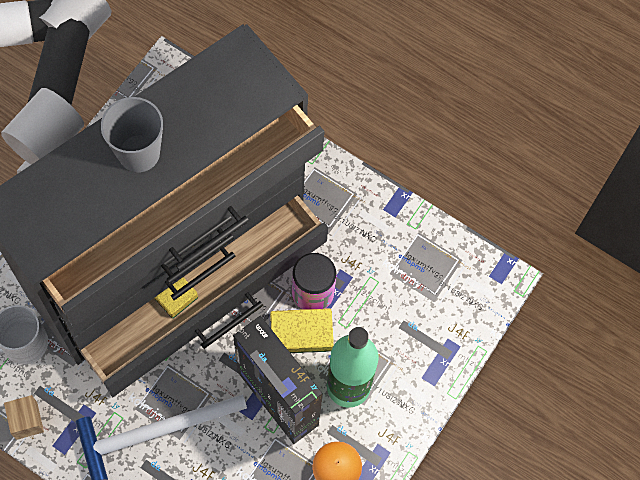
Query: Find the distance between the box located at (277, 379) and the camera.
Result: 6.5 feet
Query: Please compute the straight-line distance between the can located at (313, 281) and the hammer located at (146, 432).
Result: 1.2 feet
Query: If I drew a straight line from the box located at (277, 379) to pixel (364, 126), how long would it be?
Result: 5.1 feet
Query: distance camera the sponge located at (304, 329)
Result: 7.3 feet
